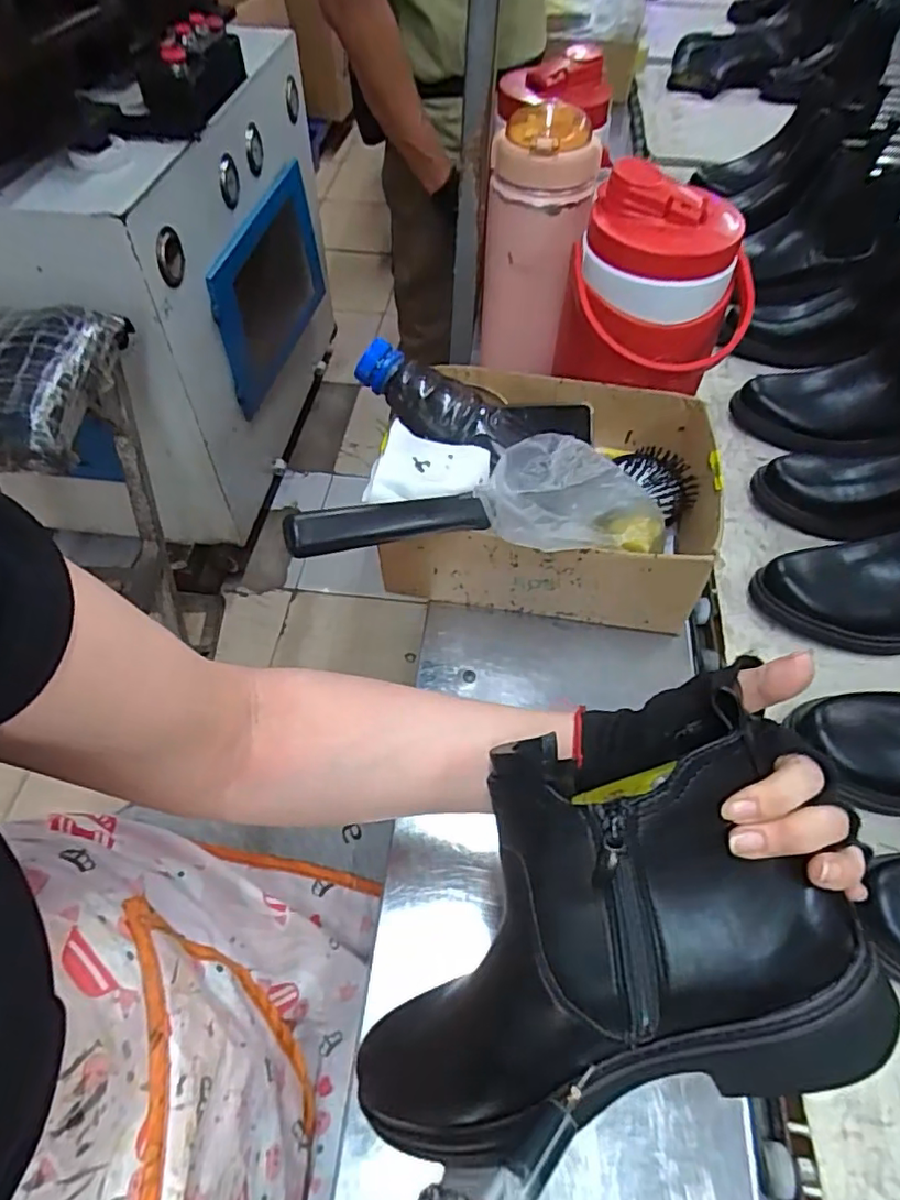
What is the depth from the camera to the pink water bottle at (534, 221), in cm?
62.2
